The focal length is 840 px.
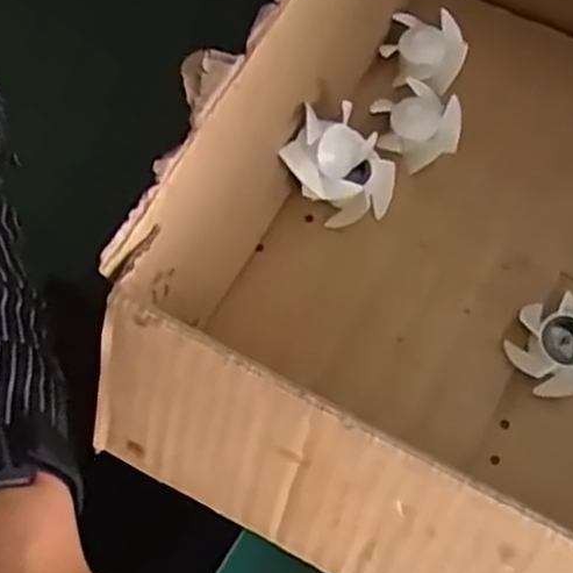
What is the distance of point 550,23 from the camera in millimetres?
455

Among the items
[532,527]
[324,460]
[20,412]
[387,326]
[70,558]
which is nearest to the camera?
[532,527]

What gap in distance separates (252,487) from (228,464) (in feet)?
0.039

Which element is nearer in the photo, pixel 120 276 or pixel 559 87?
pixel 120 276

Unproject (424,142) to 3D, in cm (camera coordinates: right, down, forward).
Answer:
(6.8, -7.1, 41.0)

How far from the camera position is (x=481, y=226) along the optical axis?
401mm

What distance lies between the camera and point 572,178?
0.413 m

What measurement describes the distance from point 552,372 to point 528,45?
19.2 cm

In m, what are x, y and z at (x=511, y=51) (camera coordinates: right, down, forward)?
(0.121, -0.126, 0.448)

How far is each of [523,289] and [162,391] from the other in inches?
7.37

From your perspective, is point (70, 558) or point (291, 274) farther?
point (291, 274)

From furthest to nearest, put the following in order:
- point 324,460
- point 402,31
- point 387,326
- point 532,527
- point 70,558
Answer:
point 402,31 > point 387,326 > point 70,558 > point 324,460 > point 532,527

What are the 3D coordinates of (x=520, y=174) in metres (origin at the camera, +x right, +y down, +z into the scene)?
(0.116, -0.056, 0.413)

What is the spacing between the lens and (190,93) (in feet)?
1.042

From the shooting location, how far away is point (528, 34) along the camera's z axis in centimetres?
45.7

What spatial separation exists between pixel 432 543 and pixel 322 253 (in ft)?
0.581

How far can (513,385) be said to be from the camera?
14.55 inches

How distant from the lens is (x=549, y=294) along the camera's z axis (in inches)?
15.32

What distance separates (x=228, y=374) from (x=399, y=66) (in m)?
0.233

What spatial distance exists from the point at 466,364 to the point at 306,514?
0.127m

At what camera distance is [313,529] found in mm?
287

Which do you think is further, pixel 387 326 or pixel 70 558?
pixel 387 326

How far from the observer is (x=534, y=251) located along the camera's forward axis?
398 millimetres
